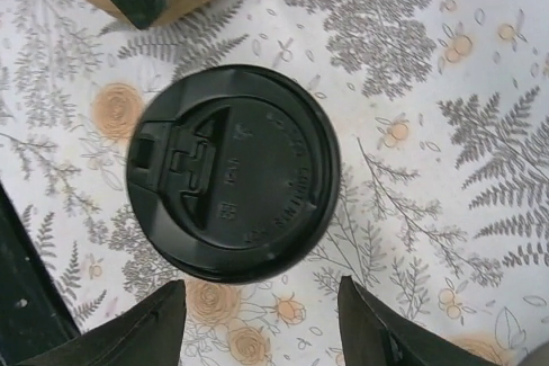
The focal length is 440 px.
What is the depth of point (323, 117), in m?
0.173
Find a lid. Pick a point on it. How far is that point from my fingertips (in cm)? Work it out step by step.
Where the fingertips would meet: pixel (261, 290), depth ≈ 14.9 cm
Lid: pixel (233, 173), depth ≈ 17.6 cm
Ahead = object depth - fingertip depth = 17.6 - 14.9 = 2.7 cm
Right of the fingertips ≈ -1.2 cm
Down from the fingertips ≈ -4.3 cm
Straight-line distance = √(ahead² + right² + down²) = √(2.7² + (-1.2)² + (-4.3)²) = 5.2 cm
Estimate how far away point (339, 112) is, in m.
0.278
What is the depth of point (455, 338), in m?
0.273
